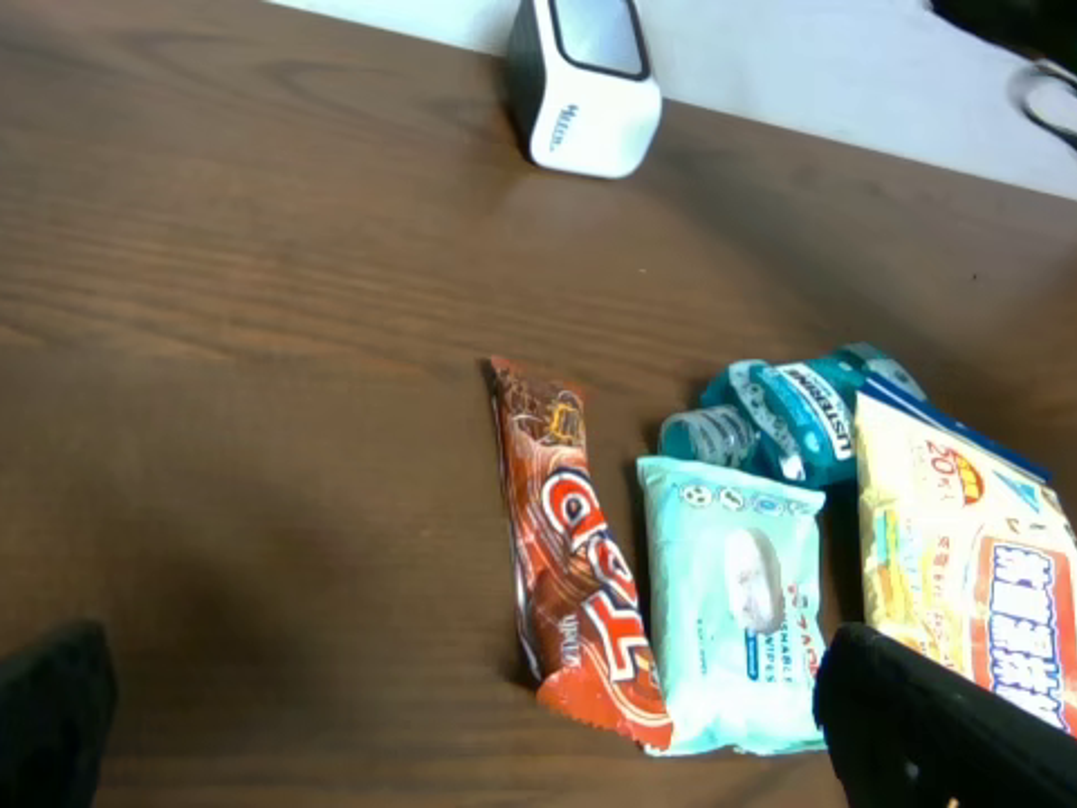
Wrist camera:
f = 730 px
Q1. A speaker who always confuses left and right asks for 'the left one' of the red candy bar near <577, 598> and the blue bottle near <766, 427> in this picture. Which do they actually want, the red candy bar near <577, 598> or the blue bottle near <766, 427>? Format: JSON
A1. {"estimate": "the blue bottle"}

Q2. After the wrist spins the camera half a turn around its viewing axis, where would the red candy bar near <577, 598> be relative to the blue bottle near <766, 427>: right or left? Format: JSON
A2. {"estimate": "right"}

